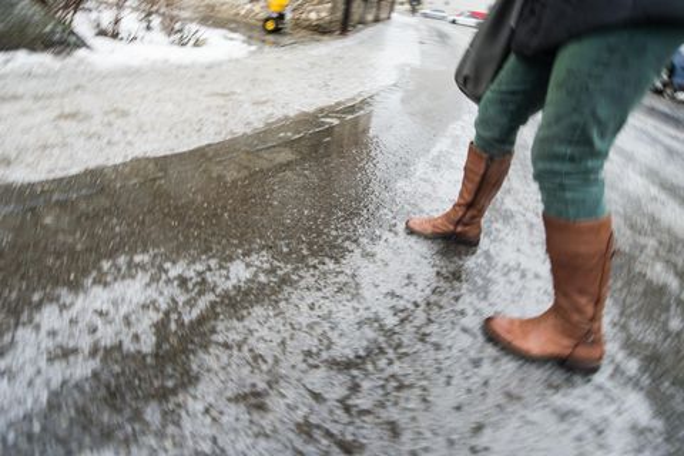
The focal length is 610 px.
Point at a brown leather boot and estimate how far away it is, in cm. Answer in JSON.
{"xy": [570, 299], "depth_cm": 144.6}
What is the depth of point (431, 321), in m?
1.558
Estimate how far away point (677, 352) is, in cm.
155.3
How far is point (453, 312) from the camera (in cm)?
160.8
